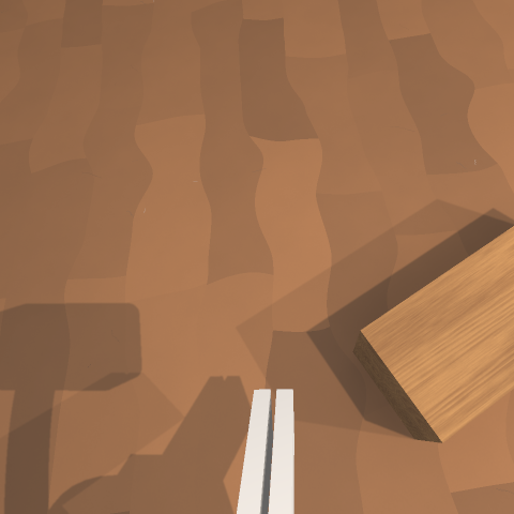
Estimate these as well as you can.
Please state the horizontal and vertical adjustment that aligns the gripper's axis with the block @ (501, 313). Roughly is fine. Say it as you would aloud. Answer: right by nine centimetres and up by three centimetres
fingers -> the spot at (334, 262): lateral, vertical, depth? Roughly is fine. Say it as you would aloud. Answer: right by three centimetres, up by two centimetres and forward by ten centimetres
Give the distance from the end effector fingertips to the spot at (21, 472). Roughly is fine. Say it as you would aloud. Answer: fifteen centimetres
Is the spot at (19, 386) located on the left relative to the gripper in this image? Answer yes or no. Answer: yes
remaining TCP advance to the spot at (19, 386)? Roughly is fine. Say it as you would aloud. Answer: six centimetres
